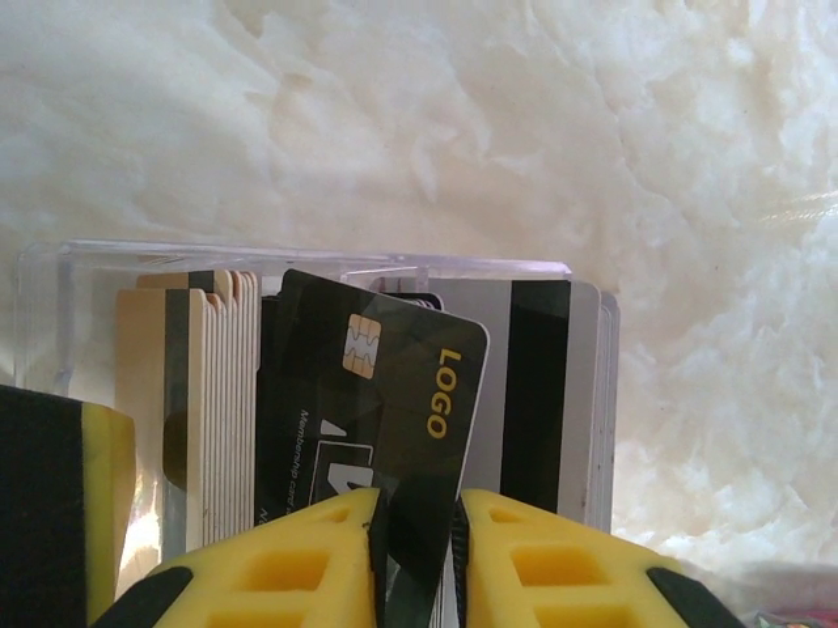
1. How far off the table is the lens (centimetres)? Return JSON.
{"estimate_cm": 15.6}
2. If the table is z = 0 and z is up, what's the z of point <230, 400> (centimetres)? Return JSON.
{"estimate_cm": 5.6}
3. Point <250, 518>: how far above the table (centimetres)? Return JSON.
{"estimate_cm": 5.6}
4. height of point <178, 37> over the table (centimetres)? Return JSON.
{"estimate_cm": 0.0}
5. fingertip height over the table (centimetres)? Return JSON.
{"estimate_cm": 7.2}
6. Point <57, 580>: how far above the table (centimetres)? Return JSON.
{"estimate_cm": 7.3}
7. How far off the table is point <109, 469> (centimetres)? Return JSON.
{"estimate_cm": 6.6}
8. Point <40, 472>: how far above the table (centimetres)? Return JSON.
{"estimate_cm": 7.4}
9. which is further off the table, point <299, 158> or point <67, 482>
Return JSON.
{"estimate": "point <67, 482>"}
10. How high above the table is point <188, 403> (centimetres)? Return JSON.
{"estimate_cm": 5.4}
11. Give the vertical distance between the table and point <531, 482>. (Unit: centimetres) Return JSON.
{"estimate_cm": 6.8}
